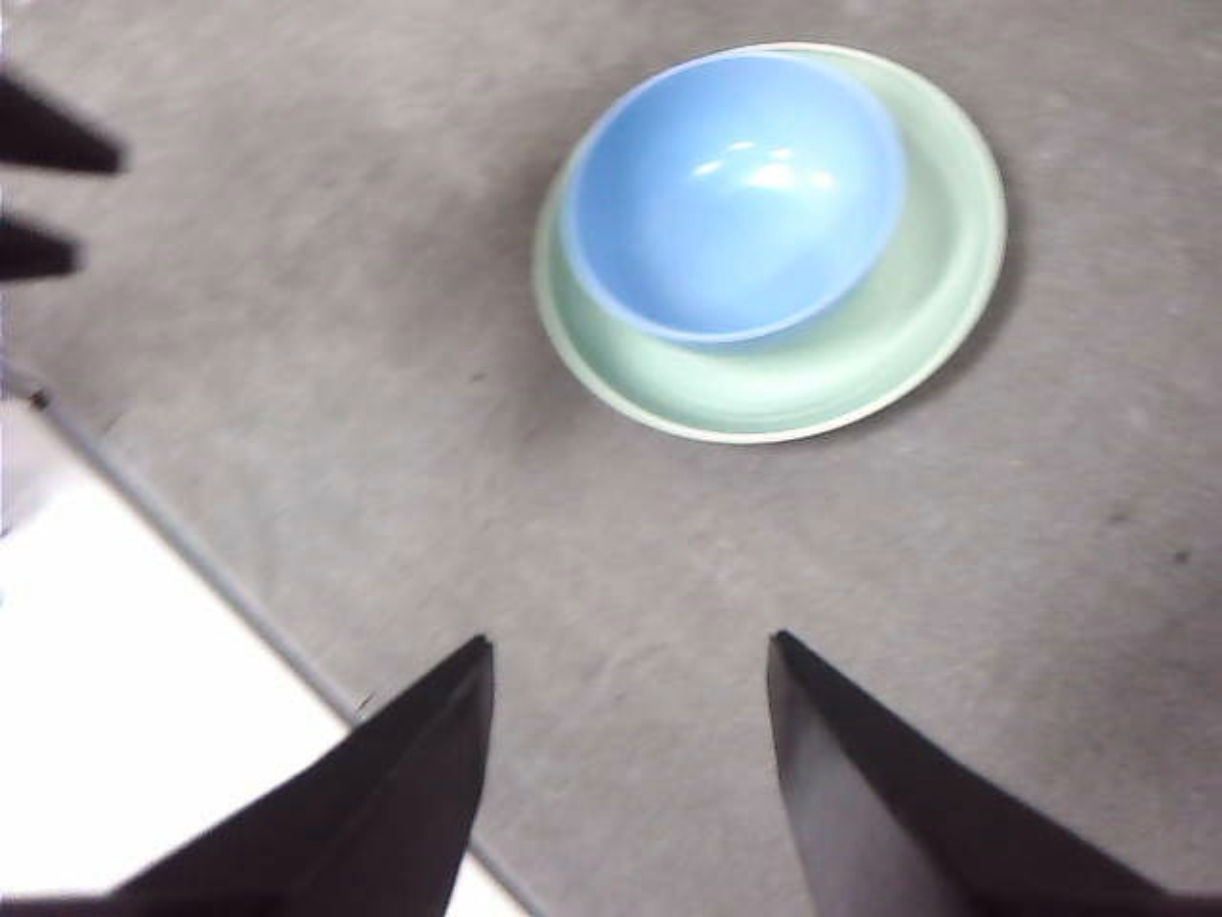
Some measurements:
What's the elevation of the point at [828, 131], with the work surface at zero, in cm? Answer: 3.6
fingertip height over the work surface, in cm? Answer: 22.5
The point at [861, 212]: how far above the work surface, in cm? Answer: 2.8
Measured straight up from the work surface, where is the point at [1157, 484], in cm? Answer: 0.0
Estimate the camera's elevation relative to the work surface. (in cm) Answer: 34.7
